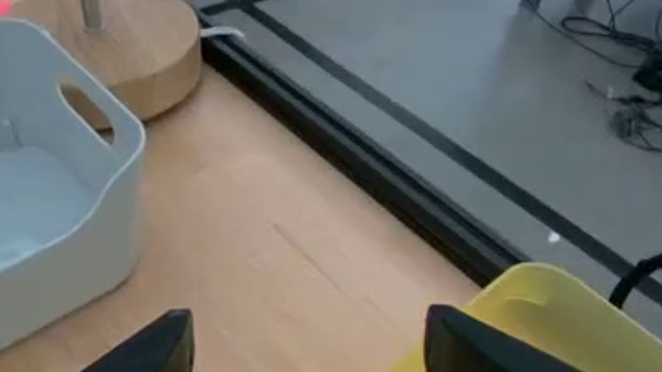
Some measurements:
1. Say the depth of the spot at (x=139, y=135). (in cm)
24.1 centimetres
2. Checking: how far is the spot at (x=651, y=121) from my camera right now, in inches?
83.6 inches
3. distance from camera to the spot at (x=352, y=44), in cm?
219.1 centimetres
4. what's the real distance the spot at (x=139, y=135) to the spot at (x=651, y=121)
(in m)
2.203 metres
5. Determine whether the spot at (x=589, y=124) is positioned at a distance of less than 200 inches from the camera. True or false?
true
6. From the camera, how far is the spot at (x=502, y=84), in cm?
214.8 centimetres
